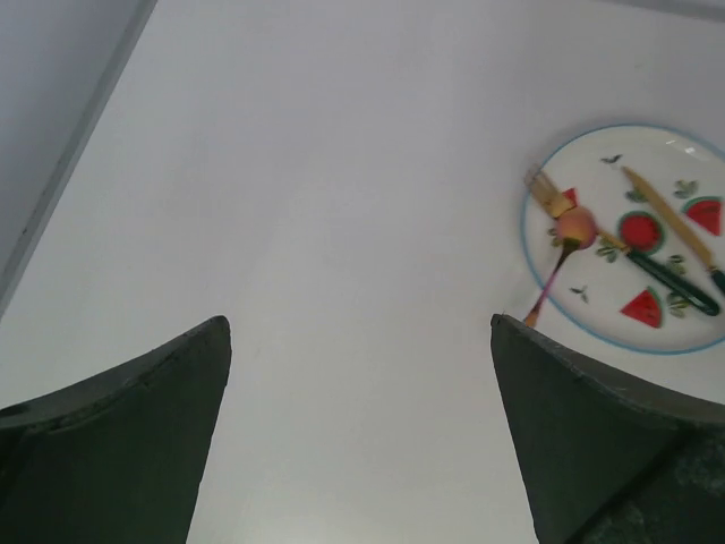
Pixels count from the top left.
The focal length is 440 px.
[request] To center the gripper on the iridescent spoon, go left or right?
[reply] The side of the gripper that the iridescent spoon is on is the right.
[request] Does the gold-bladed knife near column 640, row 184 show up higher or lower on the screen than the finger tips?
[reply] The gold-bladed knife near column 640, row 184 is higher in the picture.
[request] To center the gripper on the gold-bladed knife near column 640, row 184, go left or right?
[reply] The side of the gripper that the gold-bladed knife near column 640, row 184 is on is the right.
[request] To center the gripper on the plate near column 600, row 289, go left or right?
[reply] The side of the gripper that the plate is on is the right.
